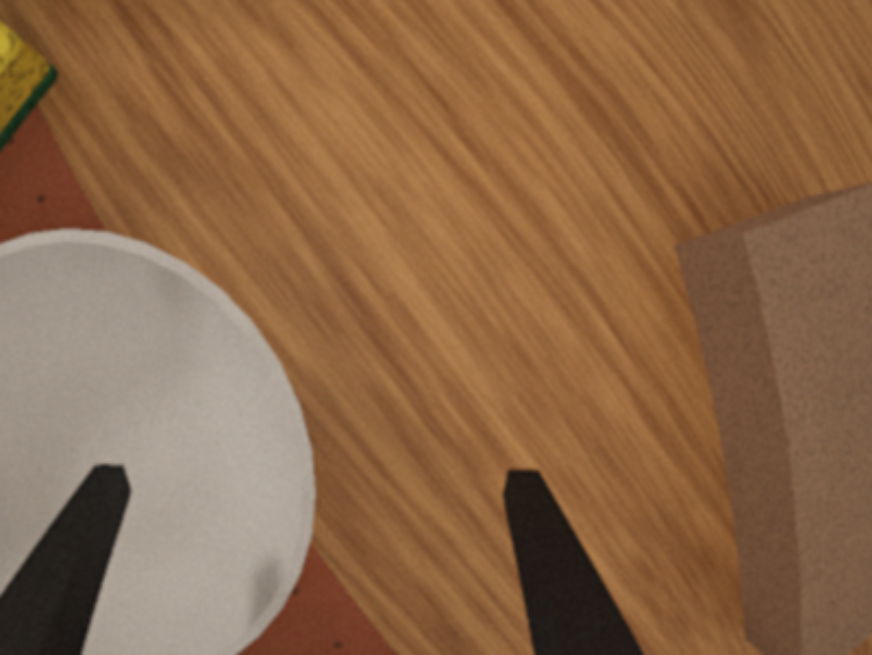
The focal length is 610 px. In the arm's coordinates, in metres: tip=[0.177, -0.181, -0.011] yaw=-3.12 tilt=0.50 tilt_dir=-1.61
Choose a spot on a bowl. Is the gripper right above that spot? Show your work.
Bowl: at (88, 390)
Going straight down, the gripper lands at: (318, 444)
Error right in the image: about -0.065 m
Error up in the image: about 0.015 m
Image right, in the arm's axes = (cos(yaw), sin(yaw)) = (cos(-3.12), sin(-3.12)) = (-1.000, -0.022)
Image up, in the arm's axes = (-sin(yaw), cos(yaw)) = (0.022, -1.000)
Move = error right * image right + error up * image up = -0.065 * (-1.000, -0.022) + 0.015 * (0.022, -1.000) = (0.065, -0.014) m
Goal = tip + move = (0.177, -0.181) + (0.065, -0.014) = (0.242, -0.195) m
Length of the move = sqrt(0.065^2 + (-0.014)^2) = 0.066 m
Lined up (within 0.02 m)? 0.066 >= 0.02, so no
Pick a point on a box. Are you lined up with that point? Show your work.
Box: at (816, 418)
Going straight down, the gripper lands at: (318, 444)
Error right in the image: about 0.135 m
Error up in the image: about 0.008 m
Image right, in the arm's axes = (cos(yaw), sin(yaw)) = (cos(-3.12), sin(-3.12)) = (-1.000, -0.022)
Image up, in the arm's axes = (-sin(yaw), cos(yaw)) = (0.022, -1.000)
Move = error right * image right + error up * image up = 0.135 * (-1.000, -0.022) + 0.008 * (0.022, -1.000) = (-0.135, -0.011) m
Goal = tip + move = (0.177, -0.181) + (-0.135, -0.011) = (0.042, -0.192) m
Length of the move = sqrt((-0.135)^2 + (-0.011)^2) = 0.135 m
Lined up (within 0.02 m)? 0.135 >= 0.02, so no
